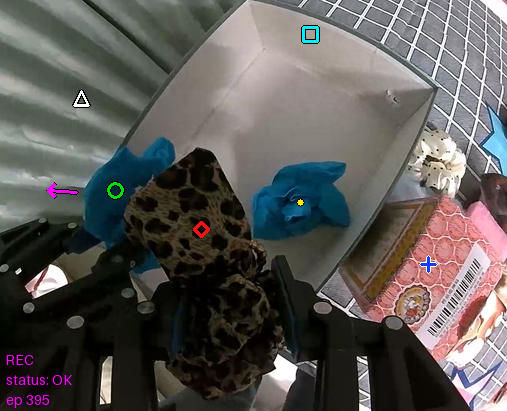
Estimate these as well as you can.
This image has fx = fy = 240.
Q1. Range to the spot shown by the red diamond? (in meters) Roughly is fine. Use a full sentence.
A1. The spot shown by the red diamond is at a depth of 0.09 meters.

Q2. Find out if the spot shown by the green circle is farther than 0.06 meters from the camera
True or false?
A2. true

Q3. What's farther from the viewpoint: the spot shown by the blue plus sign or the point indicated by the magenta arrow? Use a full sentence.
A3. When the spot shown by the blue plus sign and the point indicated by the magenta arrow are compared by camera distance, the farther is the point indicated by the magenta arrow.

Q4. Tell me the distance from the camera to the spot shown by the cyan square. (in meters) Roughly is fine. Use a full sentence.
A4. From where the picture was taken, the spot shown by the cyan square is about 0.19 meters away.

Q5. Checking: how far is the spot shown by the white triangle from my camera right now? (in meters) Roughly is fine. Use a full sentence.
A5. From the viewpoint of this photo, the spot shown by the white triangle is 0.52 meters away.

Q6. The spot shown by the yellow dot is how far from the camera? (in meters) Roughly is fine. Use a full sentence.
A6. The spot shown by the yellow dot sits 0.19 meters from the camera.

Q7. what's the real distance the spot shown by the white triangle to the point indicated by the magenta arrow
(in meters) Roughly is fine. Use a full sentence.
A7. Measured point to point, the spot shown by the white triangle and the point indicated by the magenta arrow are 0.34 meters apart.

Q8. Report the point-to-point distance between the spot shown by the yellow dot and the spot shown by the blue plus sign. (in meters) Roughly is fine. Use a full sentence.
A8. The real-world distance between the spot shown by the yellow dot and the spot shown by the blue plus sign is approximately 0.11 meters.

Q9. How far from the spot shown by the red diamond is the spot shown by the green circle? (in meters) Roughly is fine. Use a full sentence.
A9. The spot shown by the green circle and the spot shown by the red diamond are 0.08 meters apart.

